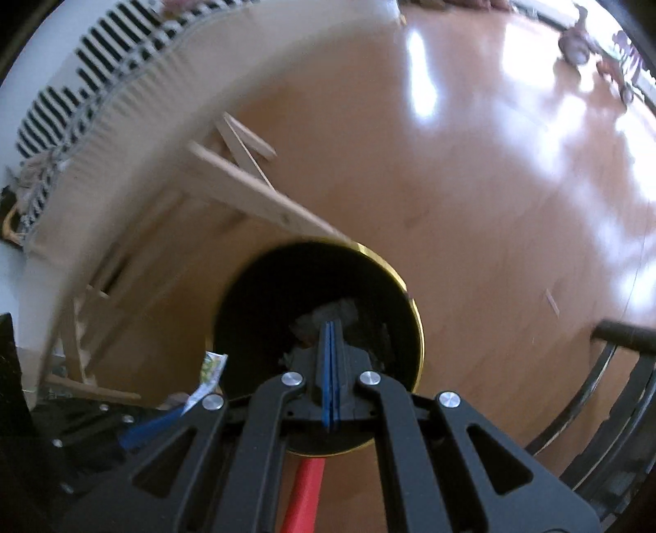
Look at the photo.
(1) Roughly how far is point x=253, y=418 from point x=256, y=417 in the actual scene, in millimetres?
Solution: 1 mm
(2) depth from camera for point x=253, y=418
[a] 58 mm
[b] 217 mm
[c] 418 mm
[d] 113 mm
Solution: a
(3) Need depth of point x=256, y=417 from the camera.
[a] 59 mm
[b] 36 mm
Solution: a
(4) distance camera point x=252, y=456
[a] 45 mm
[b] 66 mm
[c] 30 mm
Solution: a
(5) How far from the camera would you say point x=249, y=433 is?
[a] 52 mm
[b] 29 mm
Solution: a
